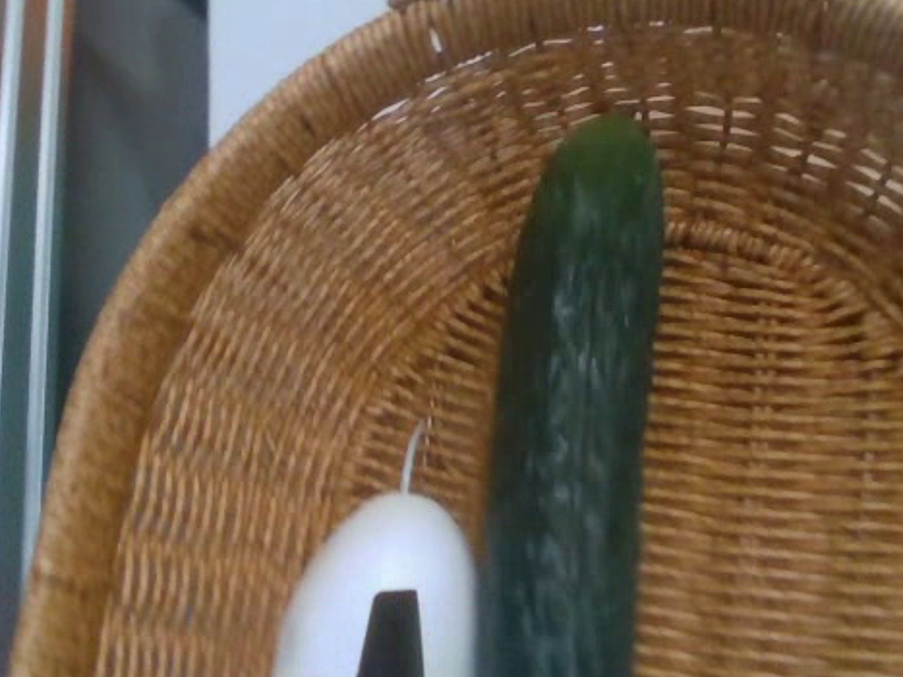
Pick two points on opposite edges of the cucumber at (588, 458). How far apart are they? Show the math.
True size ≈ 3.5 cm
Edge pixels: (491, 451), (641, 463)
Apparent size = √((641 - 491)² + (463 - 451)²) = 150 px
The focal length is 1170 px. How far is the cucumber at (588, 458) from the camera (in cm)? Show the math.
Distance = focal length × true size / apparent size = 1170 × 3.5 / 150 = 27.3 cm
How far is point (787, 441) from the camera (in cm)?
29.7
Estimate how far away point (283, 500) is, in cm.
32.0
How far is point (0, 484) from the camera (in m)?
0.47
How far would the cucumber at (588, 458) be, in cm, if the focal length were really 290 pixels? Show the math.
Distance = focal length × true size / apparent size = 290 × 3.5 / 150 = 6.8 cm
